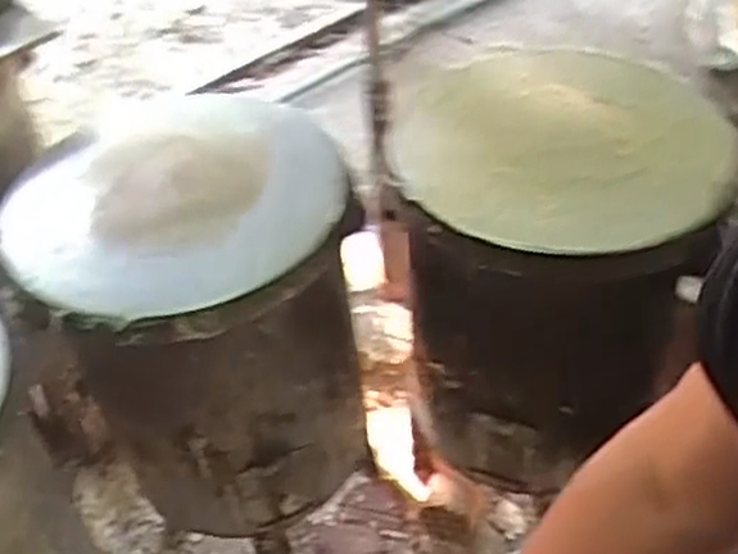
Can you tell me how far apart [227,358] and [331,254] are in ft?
0.550

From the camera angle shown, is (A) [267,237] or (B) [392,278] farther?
(B) [392,278]

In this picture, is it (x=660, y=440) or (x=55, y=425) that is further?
(x=55, y=425)

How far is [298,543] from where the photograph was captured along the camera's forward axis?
1.674 metres

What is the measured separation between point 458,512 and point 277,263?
80.9 centimetres

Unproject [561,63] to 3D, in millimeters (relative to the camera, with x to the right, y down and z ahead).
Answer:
(258, -287, 1228)

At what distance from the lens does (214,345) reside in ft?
3.262

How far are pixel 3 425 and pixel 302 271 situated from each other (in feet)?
1.116

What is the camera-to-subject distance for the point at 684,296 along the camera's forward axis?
4.515 feet

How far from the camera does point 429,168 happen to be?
1.045 m

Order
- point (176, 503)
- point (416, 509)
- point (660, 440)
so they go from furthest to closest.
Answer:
1. point (416, 509)
2. point (176, 503)
3. point (660, 440)

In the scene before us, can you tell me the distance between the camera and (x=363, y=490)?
1.724 meters

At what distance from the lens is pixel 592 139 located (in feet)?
3.587

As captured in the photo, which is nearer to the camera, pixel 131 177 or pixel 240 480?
pixel 131 177

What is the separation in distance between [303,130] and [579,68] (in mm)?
376

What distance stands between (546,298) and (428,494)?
31.16 inches

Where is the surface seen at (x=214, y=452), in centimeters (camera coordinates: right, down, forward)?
(-19.7, 22.4, 116.9)

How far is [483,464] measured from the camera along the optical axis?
1.312 meters

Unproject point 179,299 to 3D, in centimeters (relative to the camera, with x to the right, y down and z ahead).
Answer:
(-20.2, 2.4, 97.3)

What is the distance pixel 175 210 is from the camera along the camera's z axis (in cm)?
110.7

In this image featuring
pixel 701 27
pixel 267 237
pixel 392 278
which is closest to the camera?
pixel 267 237

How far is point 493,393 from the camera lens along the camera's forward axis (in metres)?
1.192

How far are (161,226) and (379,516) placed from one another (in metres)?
0.859
